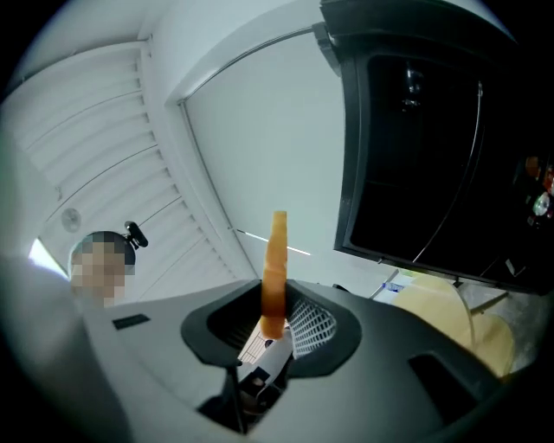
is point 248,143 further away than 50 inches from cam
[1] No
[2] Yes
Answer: 1
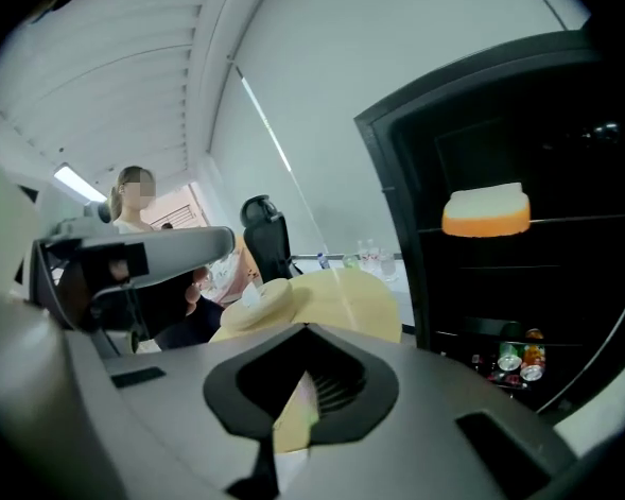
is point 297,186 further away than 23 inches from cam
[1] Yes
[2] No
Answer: 1
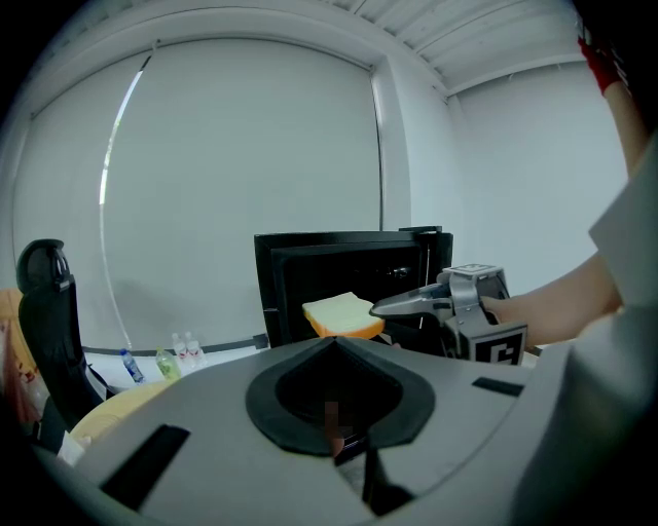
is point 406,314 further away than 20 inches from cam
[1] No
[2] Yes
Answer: 1
